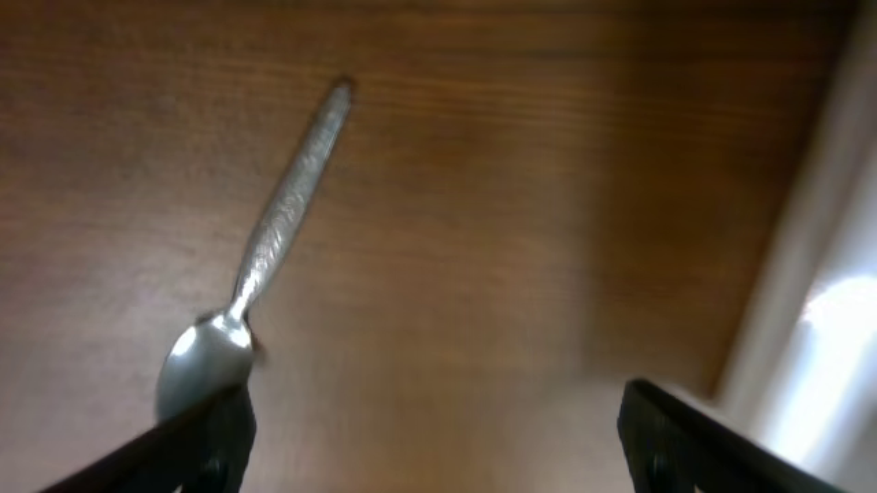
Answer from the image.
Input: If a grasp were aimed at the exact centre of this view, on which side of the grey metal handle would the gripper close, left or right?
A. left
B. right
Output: B
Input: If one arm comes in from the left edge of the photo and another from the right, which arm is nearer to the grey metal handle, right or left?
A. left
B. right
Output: A
